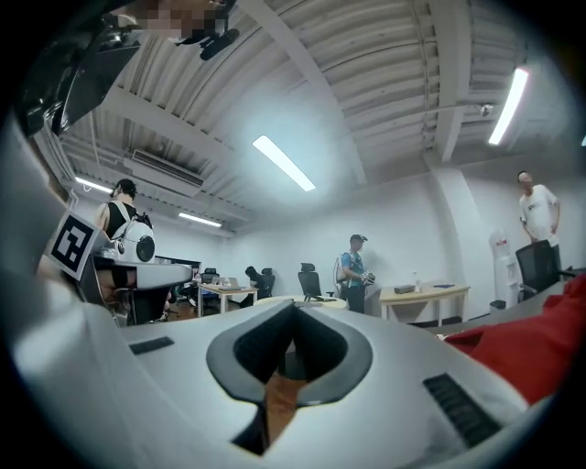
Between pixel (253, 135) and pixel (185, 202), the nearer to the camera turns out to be pixel (253, 135).
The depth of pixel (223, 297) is 6.5 ft.
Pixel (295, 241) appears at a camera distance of 10.4 ft.
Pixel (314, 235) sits 9.6 ft from the camera.
